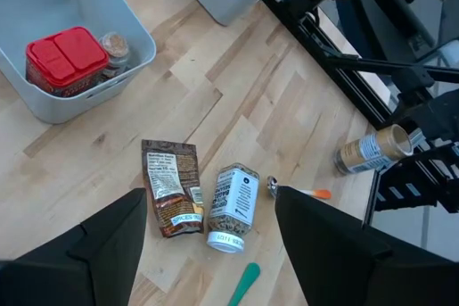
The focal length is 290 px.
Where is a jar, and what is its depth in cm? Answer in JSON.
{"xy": [231, 218], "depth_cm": 34.6}
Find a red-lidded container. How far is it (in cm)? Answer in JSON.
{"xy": [66, 56], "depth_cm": 26.0}
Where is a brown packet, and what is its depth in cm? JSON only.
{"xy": [171, 177], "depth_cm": 36.2}
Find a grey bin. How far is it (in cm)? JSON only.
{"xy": [12, 14], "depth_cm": 33.5}
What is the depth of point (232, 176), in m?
0.373
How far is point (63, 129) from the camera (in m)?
0.325
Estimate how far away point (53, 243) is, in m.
0.065
